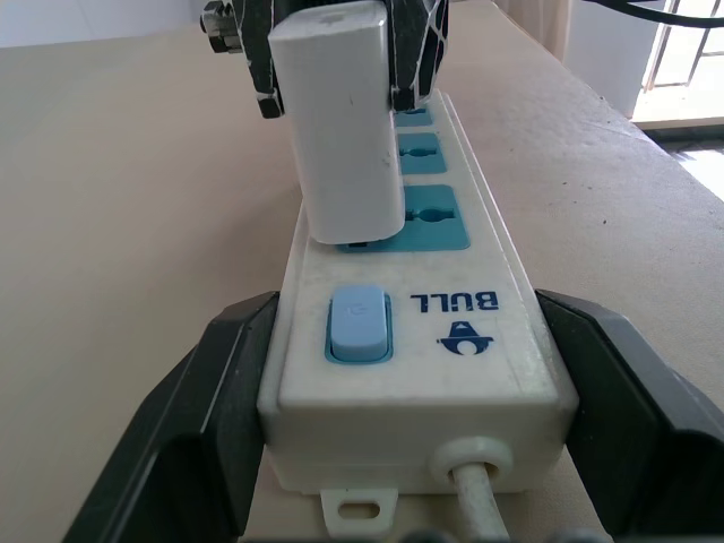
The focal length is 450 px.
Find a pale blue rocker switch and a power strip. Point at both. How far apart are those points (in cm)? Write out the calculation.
Pale blue rocker switch: at (359, 324), depth ≈ 8.5 cm
Power strip: at (413, 338), depth ≈ 8.6 cm
Difference across the image ≈ 1.1 cm
Depth difference = 8.6 - 8.5 = 0.1 cm
Straight-line distance = sqrt(difference across the image^2 + depth difference^2) = sqrt(1.1^2 + 0.1^2) = 1.1 cm
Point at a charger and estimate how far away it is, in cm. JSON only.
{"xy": [341, 123], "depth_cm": 8.8}
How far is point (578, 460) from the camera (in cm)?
7.9
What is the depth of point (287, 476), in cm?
9.2
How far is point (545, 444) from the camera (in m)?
0.080
